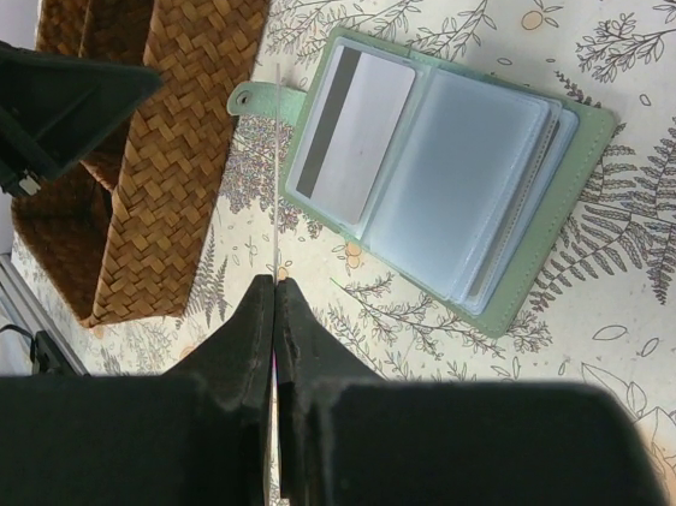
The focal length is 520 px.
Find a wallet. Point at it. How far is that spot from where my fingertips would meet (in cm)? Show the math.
Where the fingertips would meet: at (276, 287), depth ≈ 14.9 cm
Wallet: at (442, 158), depth ≈ 24.3 cm
Forward = object depth - fingertip depth = 24.3 - 14.9 = 9.4 cm
Right of the fingertips ≈ 7.7 cm
Down from the fingertips ≈ -4.9 cm
Distance = √(forward² + right² + down²) = √(9.4² + 7.7² + (-4.9)²) = 13.1 cm
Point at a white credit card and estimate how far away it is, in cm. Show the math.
Pixel: (368, 82)
Edges: (318, 208), (378, 57)
Apparent size = √((378 - 318)² + (208 - 57)²) = 162 px
True size ≈ 8.8 cm
Distance from the camera = focal length × true size / apparent size = 520 × 8.8 / 162 = 28.2 cm
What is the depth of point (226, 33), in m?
0.332
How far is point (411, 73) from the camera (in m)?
0.252
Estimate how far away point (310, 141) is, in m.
0.304
